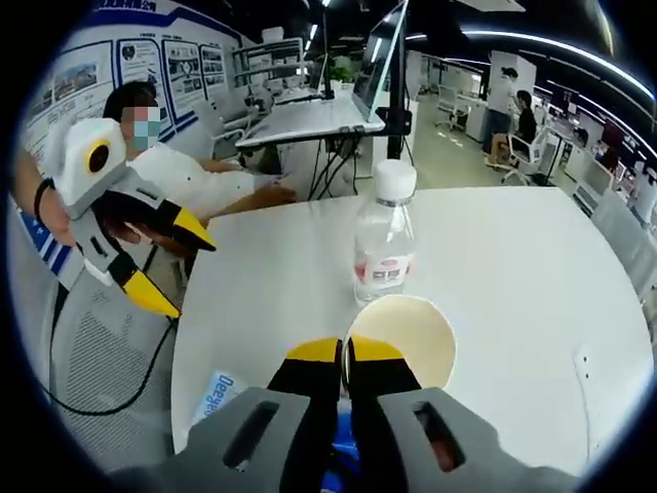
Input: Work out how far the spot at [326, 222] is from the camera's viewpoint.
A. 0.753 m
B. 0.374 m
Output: B.
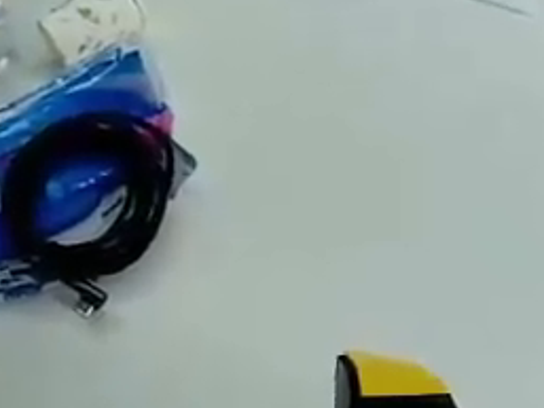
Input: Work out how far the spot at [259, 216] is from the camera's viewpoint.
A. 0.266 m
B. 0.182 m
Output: A.
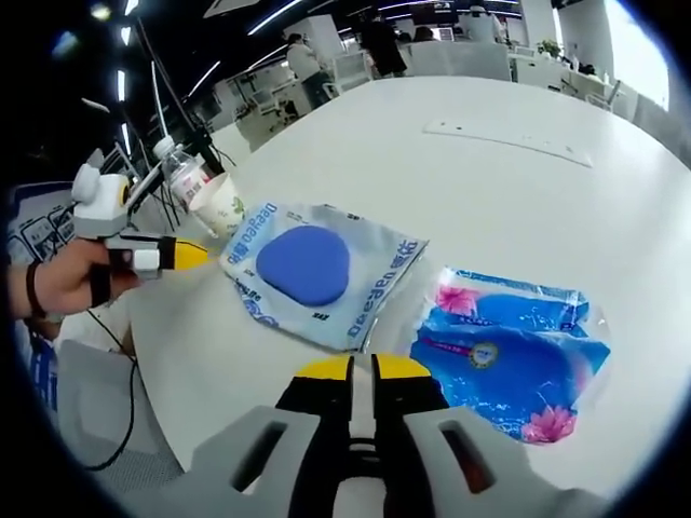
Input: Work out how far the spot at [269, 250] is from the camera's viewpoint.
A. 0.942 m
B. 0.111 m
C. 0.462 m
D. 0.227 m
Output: D.
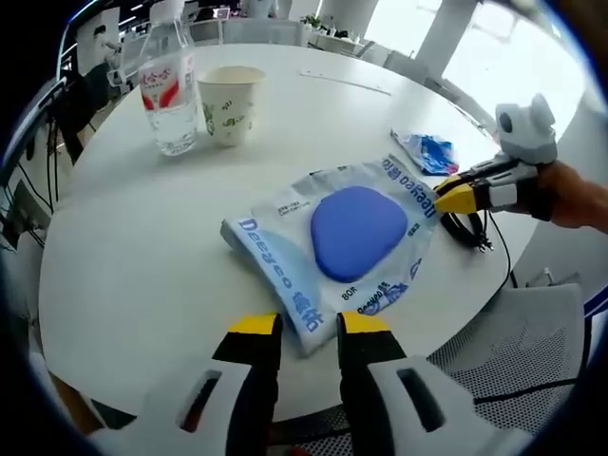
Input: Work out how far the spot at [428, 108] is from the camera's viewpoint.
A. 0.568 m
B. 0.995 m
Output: A.
